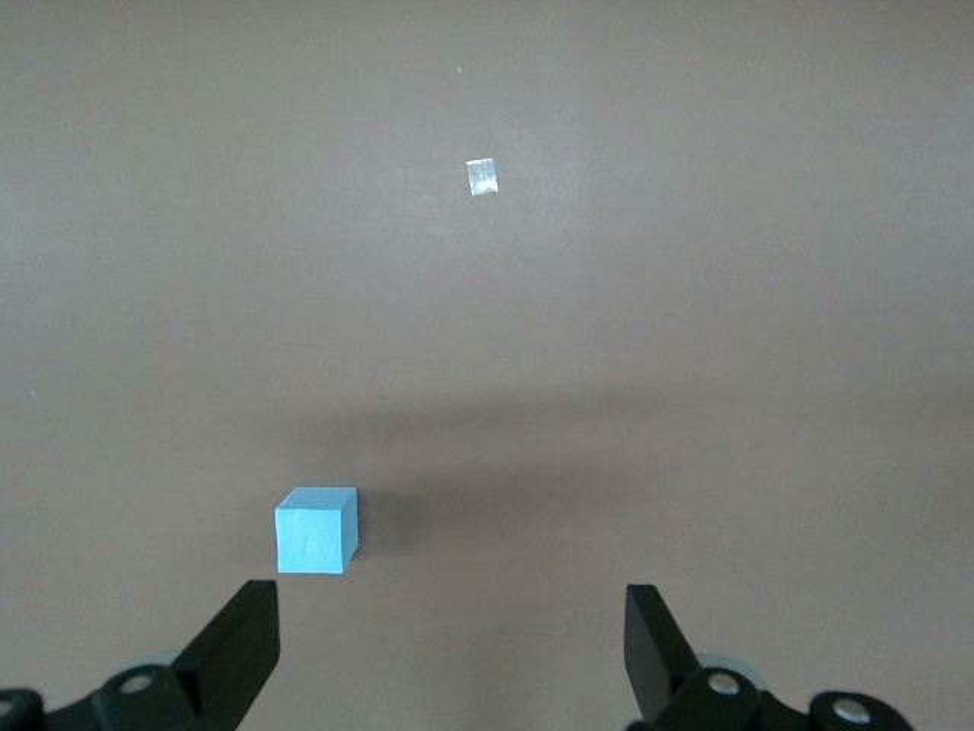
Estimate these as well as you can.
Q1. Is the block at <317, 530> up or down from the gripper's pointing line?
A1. Down.

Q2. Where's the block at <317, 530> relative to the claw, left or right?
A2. left

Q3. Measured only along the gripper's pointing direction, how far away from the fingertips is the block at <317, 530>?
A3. Approximately 34.8cm.

